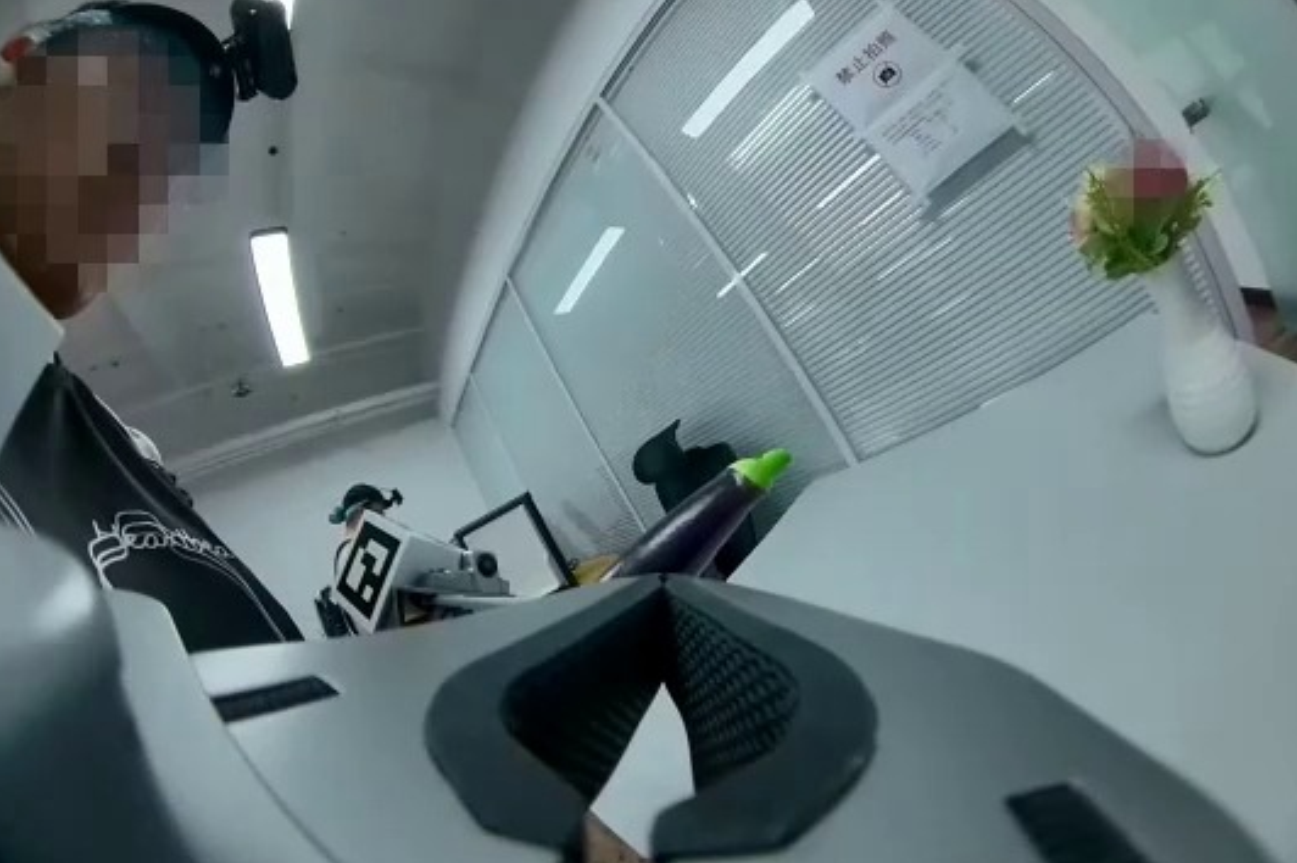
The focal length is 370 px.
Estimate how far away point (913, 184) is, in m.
0.758
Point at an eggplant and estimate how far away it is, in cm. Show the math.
Location: (693, 522)
Edge pixels: (683, 501), (726, 544)
Size in pixels = sqrt((726 - 683)**2 + (544 - 501)**2) = 61 px
Actual size ~ 3.2 cm
Distance = focal length * actual size / size in pixels = 370 * 3.2 / 61 = 19.4 cm
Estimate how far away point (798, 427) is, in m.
1.168
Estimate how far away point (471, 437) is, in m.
3.274
